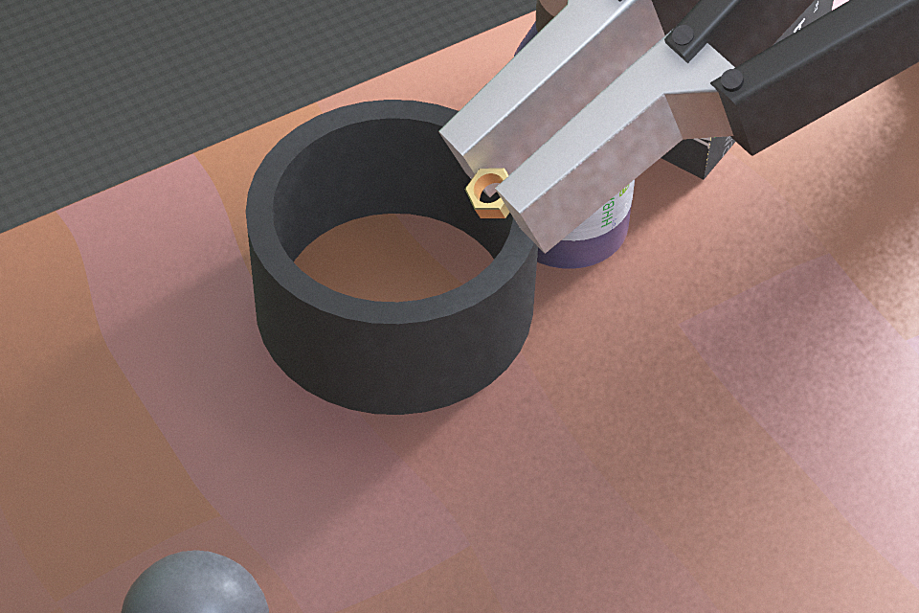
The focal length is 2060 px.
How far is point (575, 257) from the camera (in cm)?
69.0
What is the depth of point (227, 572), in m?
0.58
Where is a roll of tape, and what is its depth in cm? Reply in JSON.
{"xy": [368, 335], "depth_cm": 62.5}
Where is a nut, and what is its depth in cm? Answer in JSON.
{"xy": [479, 185], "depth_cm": 44.3}
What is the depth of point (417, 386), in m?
0.65
